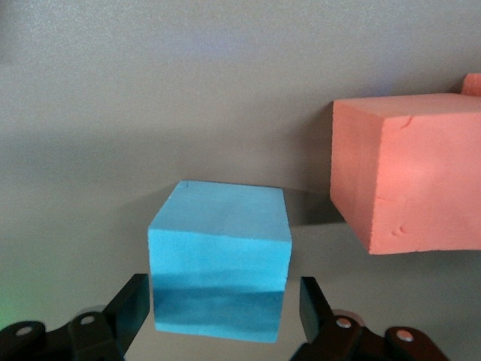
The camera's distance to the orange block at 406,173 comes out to 11.0 centimetres.
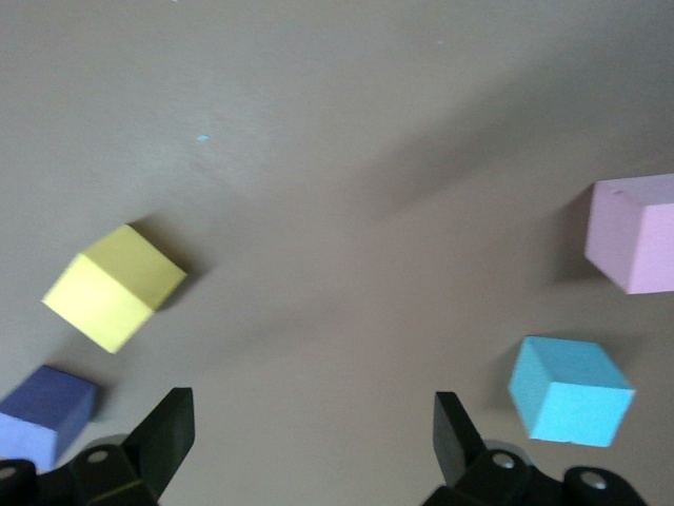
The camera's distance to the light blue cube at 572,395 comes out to 30.3 centimetres.
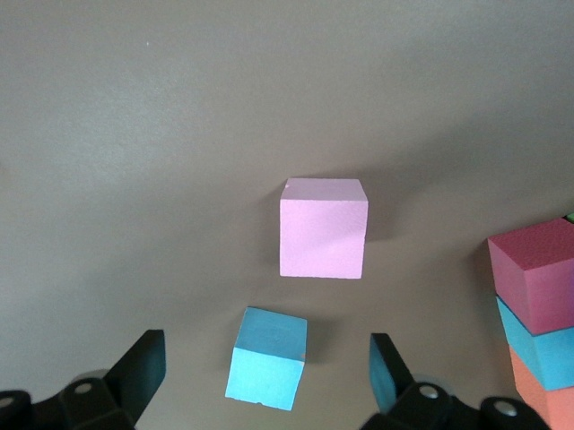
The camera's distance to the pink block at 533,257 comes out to 25.8 centimetres.
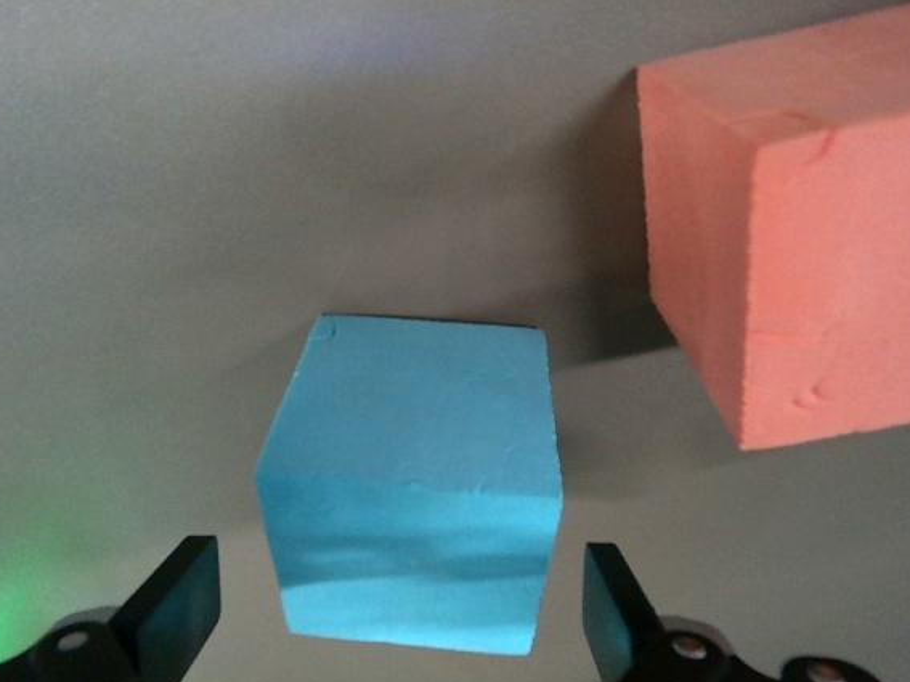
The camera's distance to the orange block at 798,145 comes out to 8.3 centimetres.
